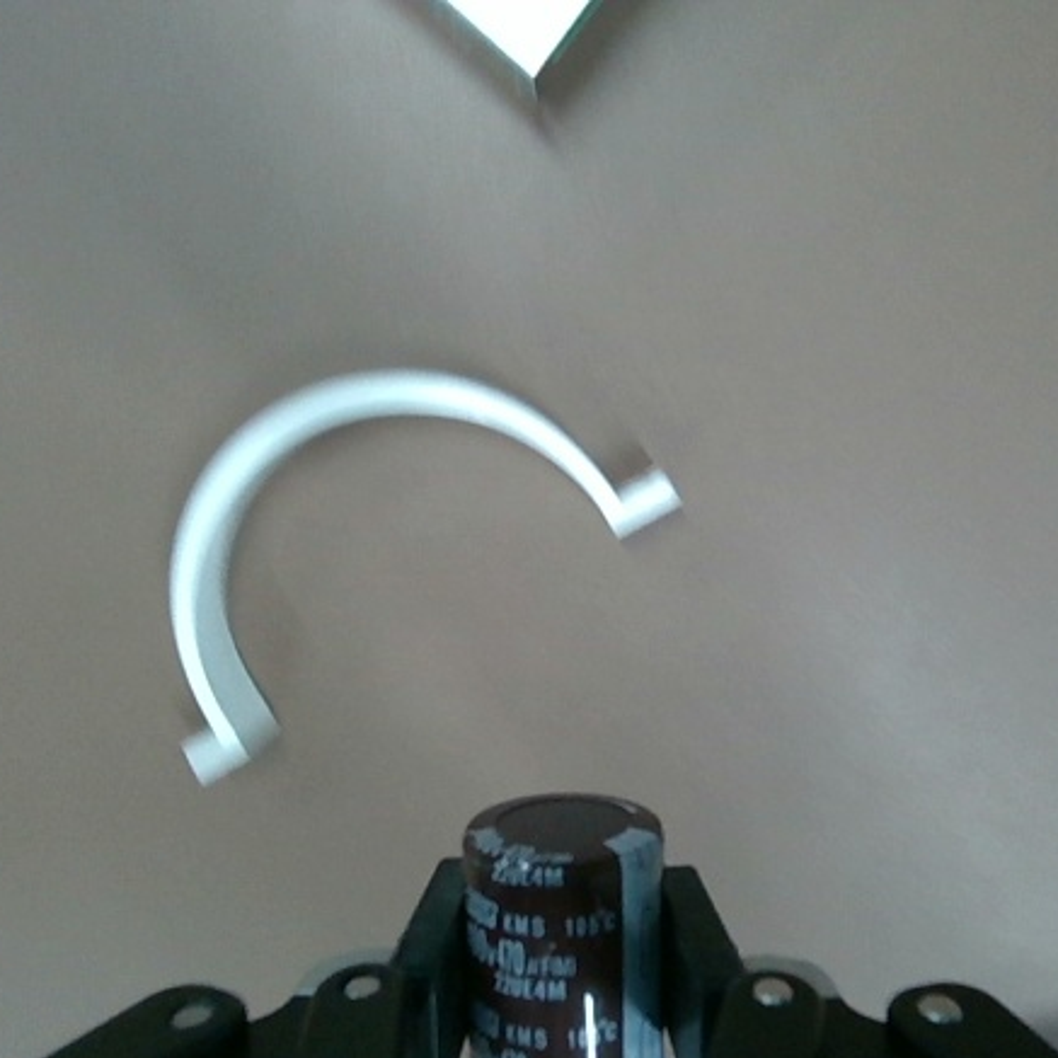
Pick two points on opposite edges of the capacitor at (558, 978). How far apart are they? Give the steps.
True size ≈ 2.7 cm
Edge pixels: (469, 979), (660, 977)
Size in pixels = √((660 - 469)² + (979 - 977)²) = 191 px
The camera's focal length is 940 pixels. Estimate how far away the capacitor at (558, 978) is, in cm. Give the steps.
Depth = focal length × true size / size in pixels = 940 × 2.7 / 191 = 13.3 cm
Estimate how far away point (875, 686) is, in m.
0.365
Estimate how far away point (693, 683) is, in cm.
36.1
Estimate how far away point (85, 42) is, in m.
0.297
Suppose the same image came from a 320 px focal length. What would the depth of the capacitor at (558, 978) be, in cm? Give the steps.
Depth = focal length × true size / size in pixels = 320 × 2.7 / 191 = 4.5 cm
